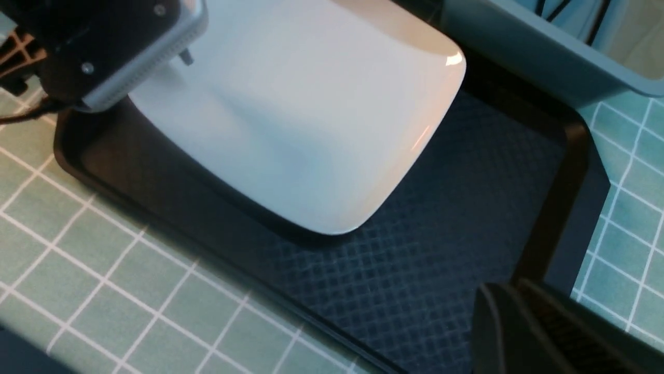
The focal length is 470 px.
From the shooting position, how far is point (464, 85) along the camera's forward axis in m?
0.45

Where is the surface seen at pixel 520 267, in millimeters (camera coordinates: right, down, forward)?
(149, 60, 394)

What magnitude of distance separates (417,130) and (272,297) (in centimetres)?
18.7

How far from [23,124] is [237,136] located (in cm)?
16.7

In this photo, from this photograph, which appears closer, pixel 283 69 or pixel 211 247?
pixel 211 247

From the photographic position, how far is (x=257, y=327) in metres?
0.35

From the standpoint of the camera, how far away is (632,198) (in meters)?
0.45

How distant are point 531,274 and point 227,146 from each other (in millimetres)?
267

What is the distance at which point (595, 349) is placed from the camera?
81mm

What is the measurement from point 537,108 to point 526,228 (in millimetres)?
124

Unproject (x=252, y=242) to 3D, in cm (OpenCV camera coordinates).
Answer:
(-7.0, 3.7, 36.9)

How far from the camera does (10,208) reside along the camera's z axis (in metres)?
0.35

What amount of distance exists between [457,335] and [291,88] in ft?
0.82

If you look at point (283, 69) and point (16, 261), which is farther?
point (283, 69)

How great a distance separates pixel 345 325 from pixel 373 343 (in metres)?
0.03

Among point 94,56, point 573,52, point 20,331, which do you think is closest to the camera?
point 94,56

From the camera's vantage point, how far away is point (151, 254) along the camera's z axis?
0.36 metres

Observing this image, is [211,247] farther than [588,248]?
No

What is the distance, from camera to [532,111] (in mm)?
454

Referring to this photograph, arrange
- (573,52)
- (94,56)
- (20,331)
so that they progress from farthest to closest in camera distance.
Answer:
(573,52)
(20,331)
(94,56)

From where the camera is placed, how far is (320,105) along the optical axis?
0.41m

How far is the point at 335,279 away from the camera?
36.9 cm

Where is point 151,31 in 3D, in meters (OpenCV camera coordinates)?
(-0.097, -0.084, 0.241)
